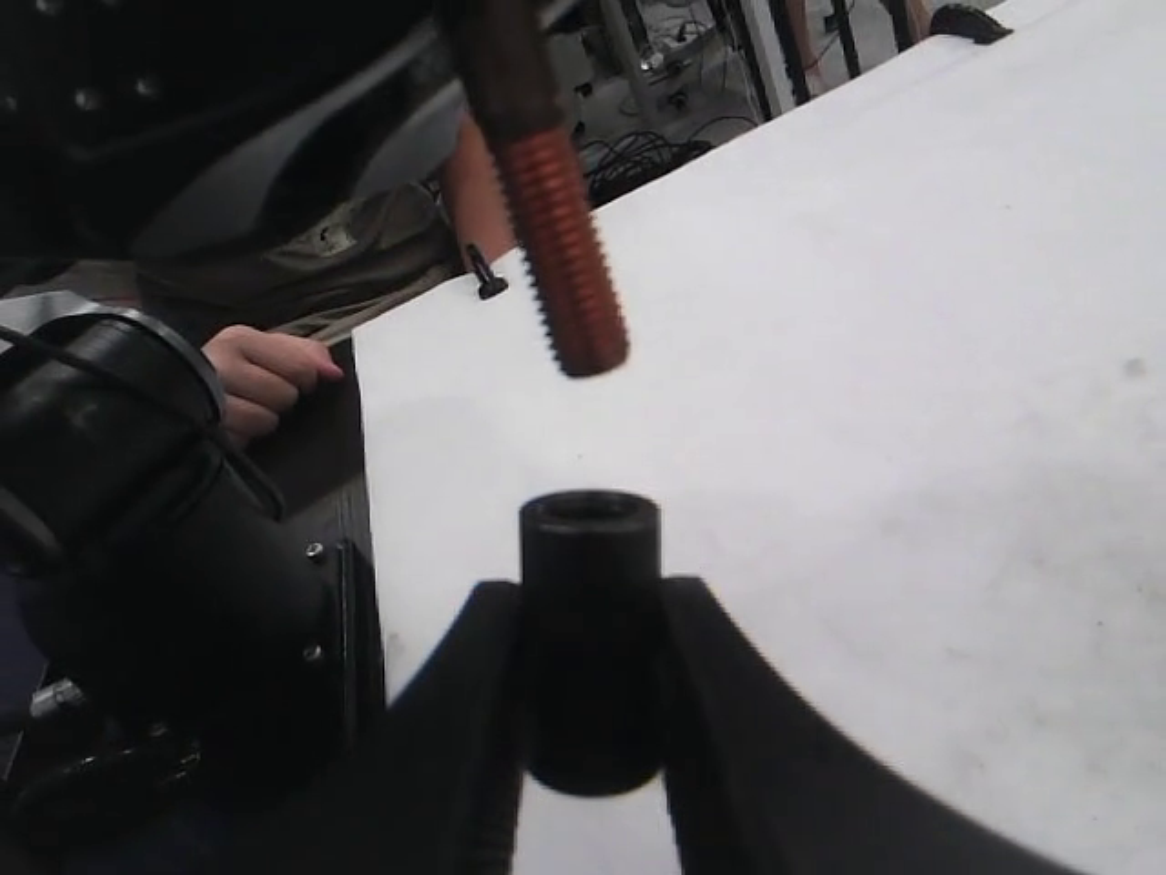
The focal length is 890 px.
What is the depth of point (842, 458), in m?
0.37
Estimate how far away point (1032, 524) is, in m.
0.31
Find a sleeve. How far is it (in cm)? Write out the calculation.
Pixel: (587, 547)
Endpoints: (592, 491), (592, 795)
Size in the image = 795 - 491 = 304 px
Physical size ≈ 3.8 cm
Distance = focal length · physical size / size in the image = 890 · 3.8 / 304 = 11.1 cm
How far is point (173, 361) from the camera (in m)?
0.35
